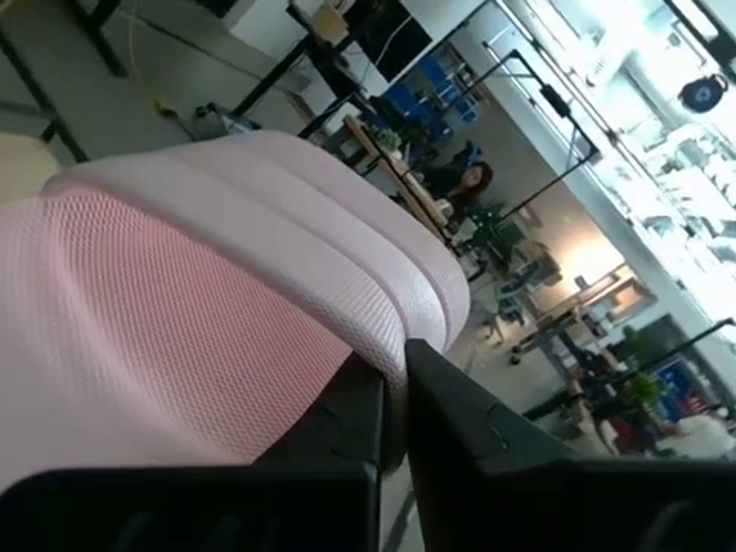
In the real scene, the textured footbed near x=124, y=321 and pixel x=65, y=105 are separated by 2.67 m, point to point.
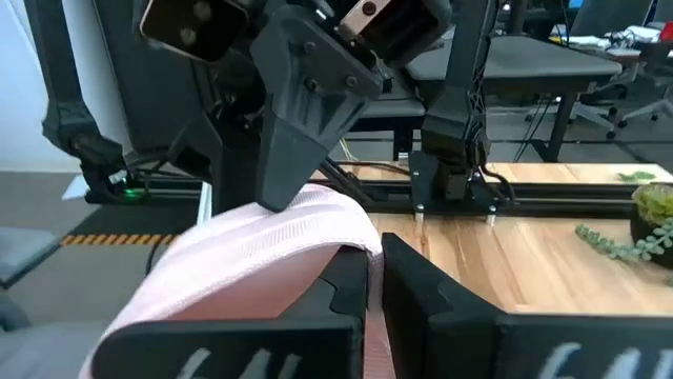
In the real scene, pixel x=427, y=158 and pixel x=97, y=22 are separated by 2.62 m, point to point.
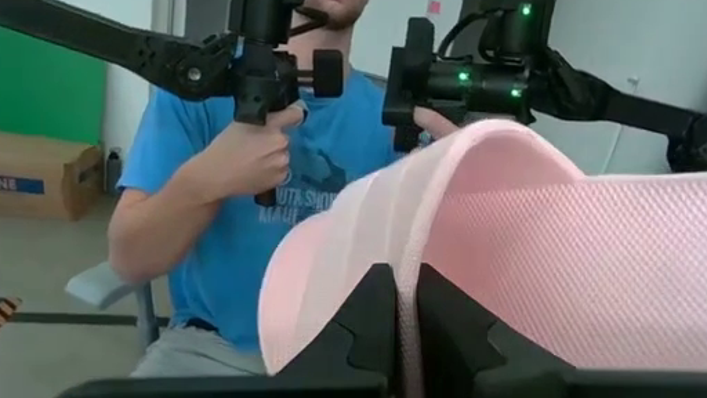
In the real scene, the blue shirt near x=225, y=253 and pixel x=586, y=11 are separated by 3.15 m, point to point.
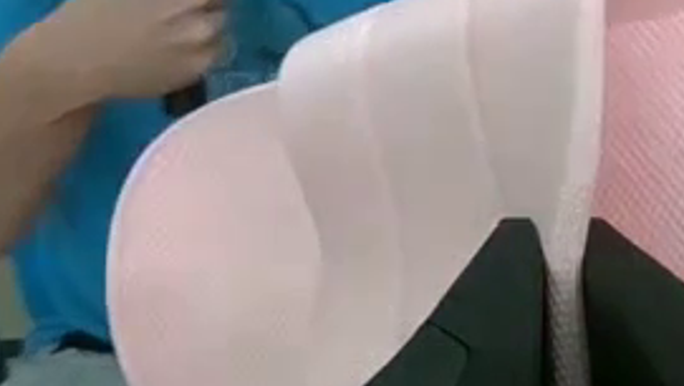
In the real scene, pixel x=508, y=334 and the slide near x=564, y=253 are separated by 0.02 m, point to point.
